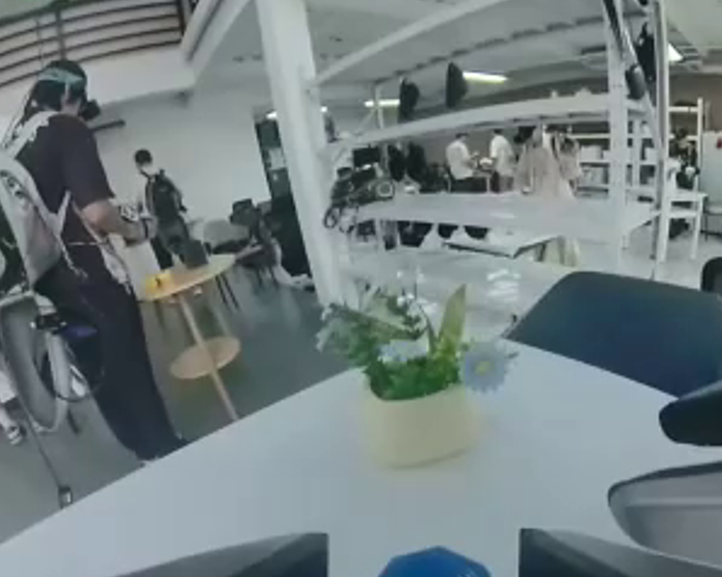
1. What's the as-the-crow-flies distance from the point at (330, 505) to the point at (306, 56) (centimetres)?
280.9 cm or so.
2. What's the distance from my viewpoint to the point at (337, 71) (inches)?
I'd estimate 81.0 in.
